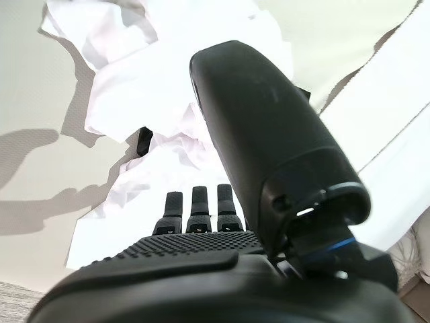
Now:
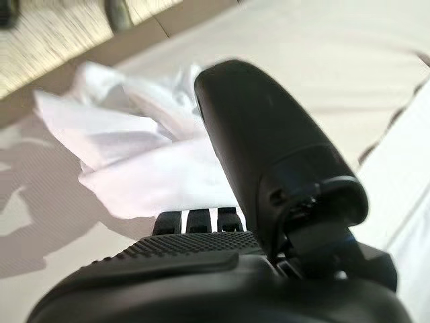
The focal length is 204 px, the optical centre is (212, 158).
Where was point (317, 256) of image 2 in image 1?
on the gripper
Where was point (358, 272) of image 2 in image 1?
on the gripper
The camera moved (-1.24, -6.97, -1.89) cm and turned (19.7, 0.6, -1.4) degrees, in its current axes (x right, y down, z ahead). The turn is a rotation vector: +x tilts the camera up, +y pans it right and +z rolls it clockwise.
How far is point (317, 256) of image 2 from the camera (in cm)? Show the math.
In image 1: it moves with the camera, so can't triangulate
Depth by eye ≈ 4.7 cm
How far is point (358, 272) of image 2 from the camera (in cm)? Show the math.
In image 1: it moves with the camera, so can't triangulate
Depth by eye ≈ 4.6 cm
